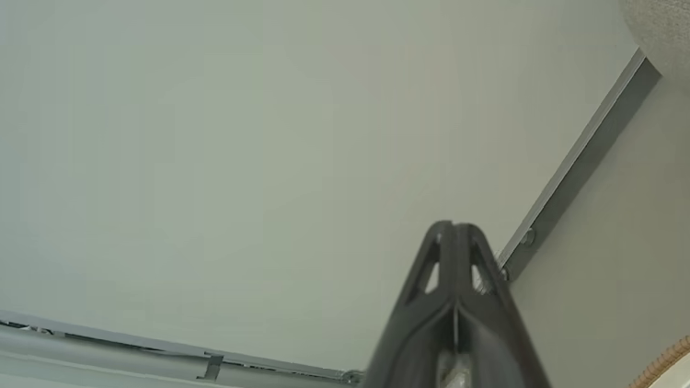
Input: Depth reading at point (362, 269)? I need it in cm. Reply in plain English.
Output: Depth: 79.1 cm.
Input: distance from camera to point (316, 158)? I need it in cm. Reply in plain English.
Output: 68.2 cm.
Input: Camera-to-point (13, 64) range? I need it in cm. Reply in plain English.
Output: It's 61.3 cm away.
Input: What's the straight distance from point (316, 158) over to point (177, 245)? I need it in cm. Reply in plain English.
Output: Somewhere around 26.4 cm.
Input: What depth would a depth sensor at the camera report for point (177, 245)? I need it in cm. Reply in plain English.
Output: Somewhere near 76.0 cm.
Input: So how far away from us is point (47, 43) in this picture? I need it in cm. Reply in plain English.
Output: Depth: 60.1 cm.
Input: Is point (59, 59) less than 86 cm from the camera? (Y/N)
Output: Y
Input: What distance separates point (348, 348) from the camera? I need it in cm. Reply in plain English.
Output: Depth: 89.4 cm.
